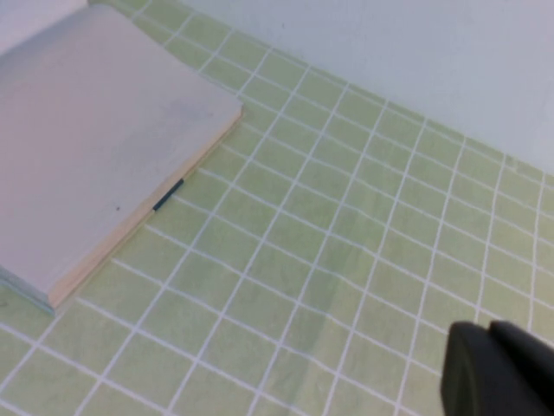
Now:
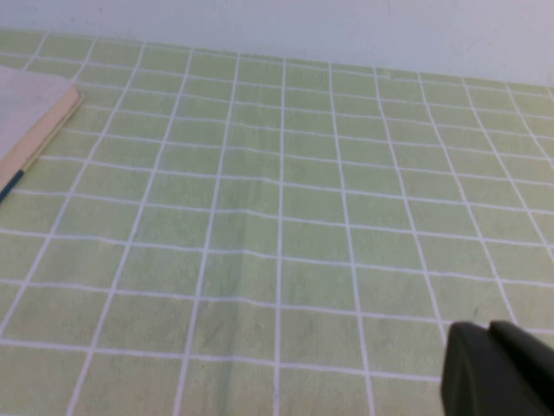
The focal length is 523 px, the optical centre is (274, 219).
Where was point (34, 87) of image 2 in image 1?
[210, 101]
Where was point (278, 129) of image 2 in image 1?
[393, 198]
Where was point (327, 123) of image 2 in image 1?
[438, 204]
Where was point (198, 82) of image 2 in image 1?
[341, 124]
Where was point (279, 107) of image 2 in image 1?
[402, 173]
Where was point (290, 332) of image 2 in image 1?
[339, 401]
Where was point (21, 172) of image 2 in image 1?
[182, 180]
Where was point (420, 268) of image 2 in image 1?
hidden
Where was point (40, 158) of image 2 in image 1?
[198, 170]
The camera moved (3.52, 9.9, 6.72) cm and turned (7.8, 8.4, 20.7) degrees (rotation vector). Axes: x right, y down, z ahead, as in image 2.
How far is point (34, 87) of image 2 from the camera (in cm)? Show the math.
Same point in image 1: (210, 101)
Lens distortion: small
With the camera's turn undone = (210, 101) rotated by (-7.8, -8.4, -20.7) degrees = (108, 214)
Disparity in y = 214 - 87 = 127 px
Pixels from centre = 214 - 219 = -5 px
Depth = (focal length × move down - pixels from centre × move ahead) / disparity = (523 × 9.9 - (-5) × 6.72) / 127 = (5177.7 - (-33.6)) / 127 = 5211.3 / 127 = 41.0 cm
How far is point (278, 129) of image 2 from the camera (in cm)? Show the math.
Same point in image 1: (393, 198)
Lens distortion: small
With the camera's turn undone = (393, 198) rotated by (-7.8, -8.4, -20.7) degrees = (314, 241)
Disparity in y = 241 - 129 = 112 px
Pixels from centre = 241 - 219 = 22 px
Depth = (focal length × move down - pixels from centre × move ahead) / disparity = (523 × 9.9 - 22 × 6.72) / 112 = (5177.7 - 147.84) / 112 = 5029.86 / 112 = 44.9 cm
